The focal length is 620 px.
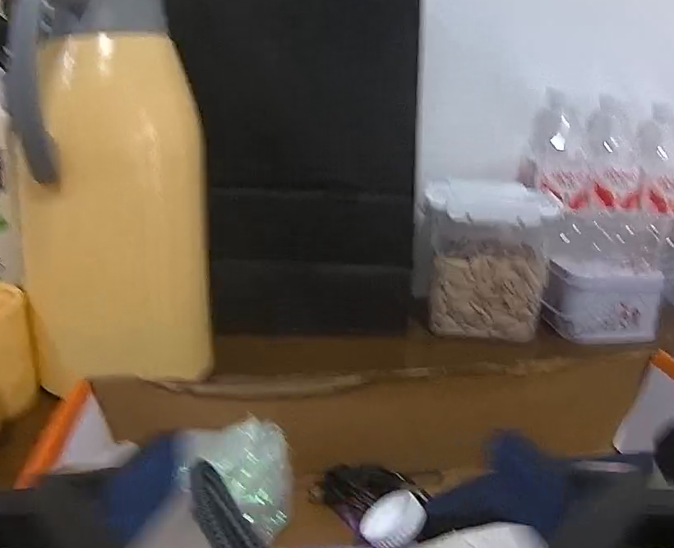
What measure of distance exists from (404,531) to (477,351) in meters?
0.28

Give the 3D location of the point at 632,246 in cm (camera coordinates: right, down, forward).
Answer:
(30.5, -2.9, 58.4)

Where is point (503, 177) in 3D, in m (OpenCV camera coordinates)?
(0.173, -0.101, 0.618)

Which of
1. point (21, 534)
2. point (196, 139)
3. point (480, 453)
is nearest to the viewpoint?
point (21, 534)

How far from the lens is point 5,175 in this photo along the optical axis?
0.46 meters

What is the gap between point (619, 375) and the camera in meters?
0.33

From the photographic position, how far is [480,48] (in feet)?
1.91

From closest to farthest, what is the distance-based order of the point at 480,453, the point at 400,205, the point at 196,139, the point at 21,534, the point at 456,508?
the point at 21,534
the point at 456,508
the point at 480,453
the point at 196,139
the point at 400,205

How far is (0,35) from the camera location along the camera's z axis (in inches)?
17.86

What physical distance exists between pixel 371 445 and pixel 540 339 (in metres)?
0.28

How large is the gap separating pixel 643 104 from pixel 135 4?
52.2 cm

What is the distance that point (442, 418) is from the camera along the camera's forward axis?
0.32 m

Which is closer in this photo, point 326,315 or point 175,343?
point 175,343

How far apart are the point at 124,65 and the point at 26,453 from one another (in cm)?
25.2

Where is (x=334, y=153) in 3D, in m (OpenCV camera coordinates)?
(-0.002, -0.098, 0.495)

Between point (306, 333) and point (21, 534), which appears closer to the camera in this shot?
point (21, 534)

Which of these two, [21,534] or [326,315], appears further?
[326,315]

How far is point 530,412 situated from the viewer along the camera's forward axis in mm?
327

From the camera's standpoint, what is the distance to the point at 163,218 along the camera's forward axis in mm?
390

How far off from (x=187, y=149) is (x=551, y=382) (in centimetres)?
27.3

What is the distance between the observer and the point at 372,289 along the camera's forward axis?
0.52m

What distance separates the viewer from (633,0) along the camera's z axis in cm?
56.4

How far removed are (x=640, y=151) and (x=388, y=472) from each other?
468 millimetres
